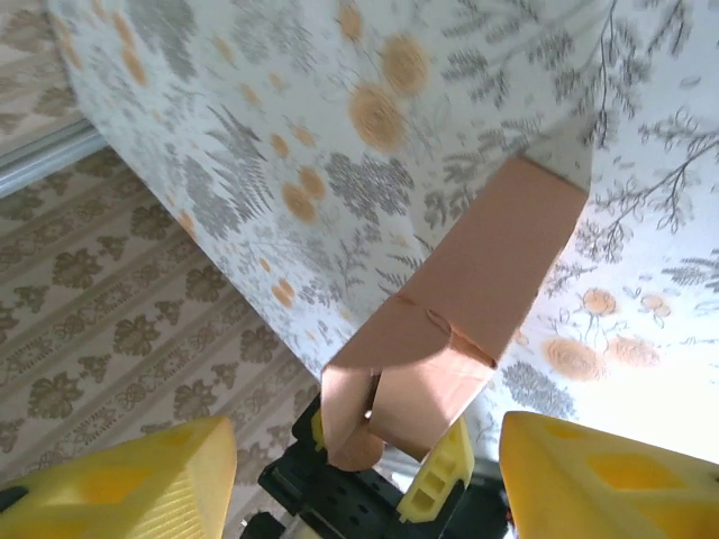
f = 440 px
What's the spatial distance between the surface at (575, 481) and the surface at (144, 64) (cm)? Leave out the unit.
49.6
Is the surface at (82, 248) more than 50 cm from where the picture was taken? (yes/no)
yes
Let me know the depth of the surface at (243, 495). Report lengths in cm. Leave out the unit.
69.8
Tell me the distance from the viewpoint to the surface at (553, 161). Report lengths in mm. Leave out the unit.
201
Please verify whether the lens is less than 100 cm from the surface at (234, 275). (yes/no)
yes
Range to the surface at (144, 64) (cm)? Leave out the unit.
42.6
